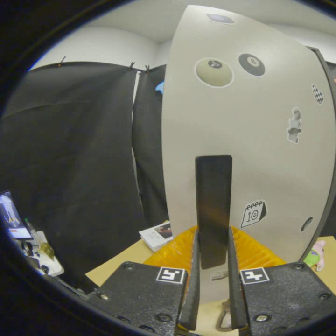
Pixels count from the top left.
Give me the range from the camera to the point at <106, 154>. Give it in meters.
I'd estimate 1.006m.
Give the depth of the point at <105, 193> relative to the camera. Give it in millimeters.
Depth: 1019mm.
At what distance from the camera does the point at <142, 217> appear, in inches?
It's 47.1in away.
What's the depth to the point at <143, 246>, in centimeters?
It's 74.9cm away.
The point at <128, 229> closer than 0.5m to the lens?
nope
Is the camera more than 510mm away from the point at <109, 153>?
yep
